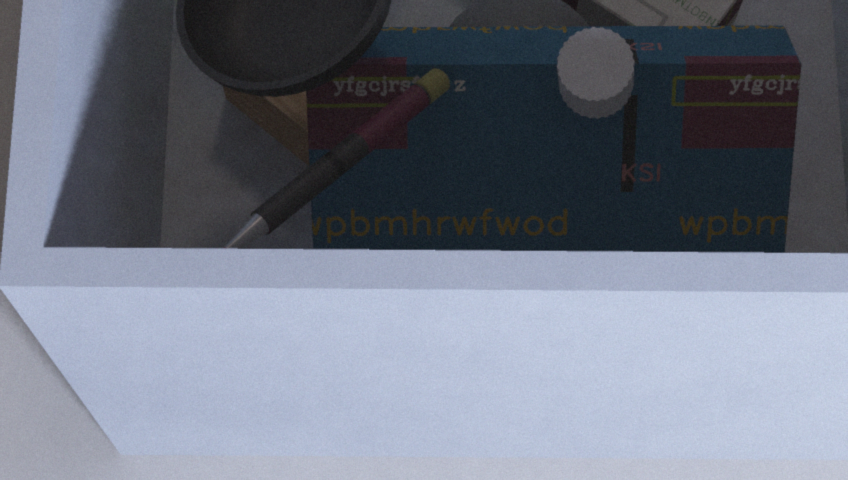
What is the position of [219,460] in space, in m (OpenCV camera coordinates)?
(-0.079, 0.086, 0.704)

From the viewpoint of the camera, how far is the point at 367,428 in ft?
2.163

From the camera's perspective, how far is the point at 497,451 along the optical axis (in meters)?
0.695

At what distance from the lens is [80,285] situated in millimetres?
497

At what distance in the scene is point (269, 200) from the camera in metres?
0.598

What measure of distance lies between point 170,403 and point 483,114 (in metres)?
0.151

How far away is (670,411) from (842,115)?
0.180 m

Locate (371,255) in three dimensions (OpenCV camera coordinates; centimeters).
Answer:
(-1.4, 0.4, 50.0)

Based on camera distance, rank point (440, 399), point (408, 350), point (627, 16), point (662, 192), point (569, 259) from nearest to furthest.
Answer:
point (569, 259) → point (408, 350) → point (440, 399) → point (662, 192) → point (627, 16)

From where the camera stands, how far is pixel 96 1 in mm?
580

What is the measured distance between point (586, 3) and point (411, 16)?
78mm

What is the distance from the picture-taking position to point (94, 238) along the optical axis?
0.580 metres

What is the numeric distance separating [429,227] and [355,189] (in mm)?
31

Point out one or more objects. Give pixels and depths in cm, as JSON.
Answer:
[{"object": "pen", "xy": [341, 158], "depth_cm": 61.0}]

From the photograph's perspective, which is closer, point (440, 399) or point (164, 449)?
point (440, 399)

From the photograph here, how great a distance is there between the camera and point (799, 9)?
0.765m

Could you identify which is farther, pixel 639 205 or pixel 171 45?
pixel 171 45

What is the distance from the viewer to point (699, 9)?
2.375 ft
